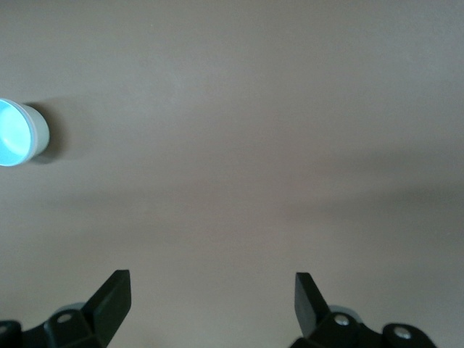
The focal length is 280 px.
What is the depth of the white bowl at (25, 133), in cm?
51.1
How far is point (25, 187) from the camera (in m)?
0.585
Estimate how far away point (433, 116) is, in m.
0.449
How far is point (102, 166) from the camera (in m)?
0.550
